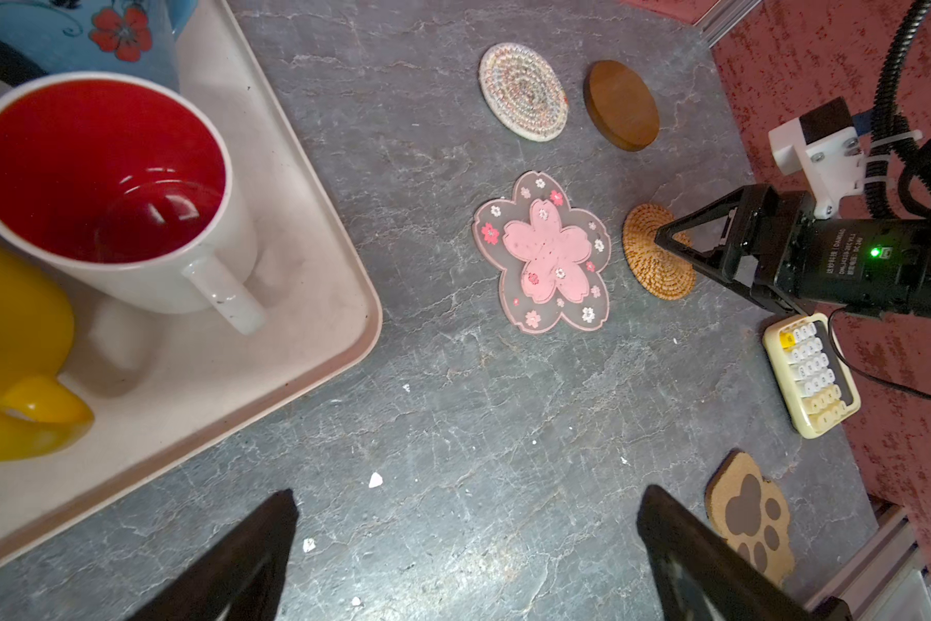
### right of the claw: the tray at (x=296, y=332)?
No

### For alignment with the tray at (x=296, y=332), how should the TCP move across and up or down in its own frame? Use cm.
Move the gripper 11.0cm to the left and 2.9cm down.

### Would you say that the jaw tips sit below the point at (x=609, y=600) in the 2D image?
No.

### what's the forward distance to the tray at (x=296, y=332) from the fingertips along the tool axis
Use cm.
Around 14.0cm to go.

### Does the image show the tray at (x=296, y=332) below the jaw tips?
No.

